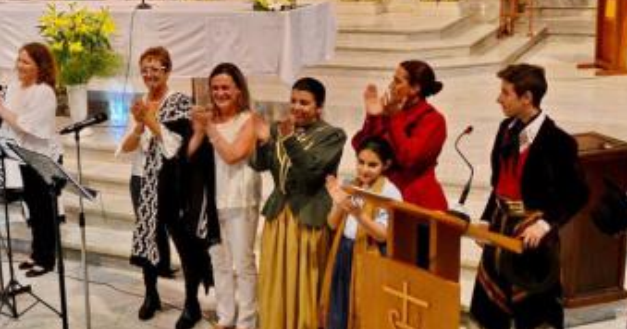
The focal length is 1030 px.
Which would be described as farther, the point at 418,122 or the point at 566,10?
the point at 566,10

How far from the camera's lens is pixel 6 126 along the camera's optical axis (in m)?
6.37

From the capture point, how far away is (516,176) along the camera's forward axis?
4570 mm

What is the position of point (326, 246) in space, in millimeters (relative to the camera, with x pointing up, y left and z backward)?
(-376, -55, -4787)

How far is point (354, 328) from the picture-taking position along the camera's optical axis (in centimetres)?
457

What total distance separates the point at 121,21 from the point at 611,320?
506 cm

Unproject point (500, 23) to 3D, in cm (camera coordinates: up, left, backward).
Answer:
(164, -213, -1236)

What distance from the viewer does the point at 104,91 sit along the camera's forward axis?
9.71 metres

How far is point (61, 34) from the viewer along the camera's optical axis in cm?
803

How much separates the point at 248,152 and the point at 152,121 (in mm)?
532

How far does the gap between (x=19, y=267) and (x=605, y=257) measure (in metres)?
3.51

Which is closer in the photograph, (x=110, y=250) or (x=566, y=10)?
(x=110, y=250)

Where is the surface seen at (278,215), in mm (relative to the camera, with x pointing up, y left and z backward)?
(-239, 166, -4878)

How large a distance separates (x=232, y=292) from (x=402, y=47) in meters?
5.81

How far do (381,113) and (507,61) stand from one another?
6.31 m

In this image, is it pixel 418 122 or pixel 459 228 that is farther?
pixel 418 122

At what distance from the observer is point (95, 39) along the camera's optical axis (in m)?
8.08

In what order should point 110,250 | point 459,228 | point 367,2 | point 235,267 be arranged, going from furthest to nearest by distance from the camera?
point 367,2 > point 110,250 > point 235,267 > point 459,228

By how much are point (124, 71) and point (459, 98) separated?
3003 mm

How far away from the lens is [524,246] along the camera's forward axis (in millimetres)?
4472

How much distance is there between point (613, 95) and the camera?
9.41 m

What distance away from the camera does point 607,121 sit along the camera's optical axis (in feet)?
27.5

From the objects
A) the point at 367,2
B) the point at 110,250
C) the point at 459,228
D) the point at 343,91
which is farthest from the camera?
the point at 367,2
